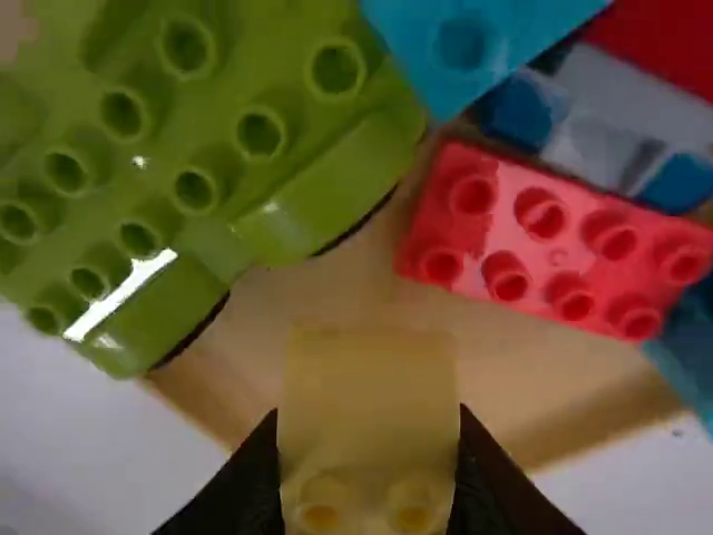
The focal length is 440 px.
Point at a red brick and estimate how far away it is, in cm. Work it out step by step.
Location: (546, 245)
Opposite edges: (533, 314), (581, 182)
Apparent span = sqrt((581 - 533)^2 + (314 - 182)^2) = 140 px
Actual span ≈ 3.1 cm
Distance = focal length * actual span / apparent span = 440 * 3.1 / 140 = 9.7 cm
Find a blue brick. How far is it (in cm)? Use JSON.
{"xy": [467, 44], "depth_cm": 5.6}
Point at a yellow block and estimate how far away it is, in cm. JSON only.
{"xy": [368, 383], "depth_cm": 7.6}
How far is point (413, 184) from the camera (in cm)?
9.5
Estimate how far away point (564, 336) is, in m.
0.114
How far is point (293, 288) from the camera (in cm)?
11.0
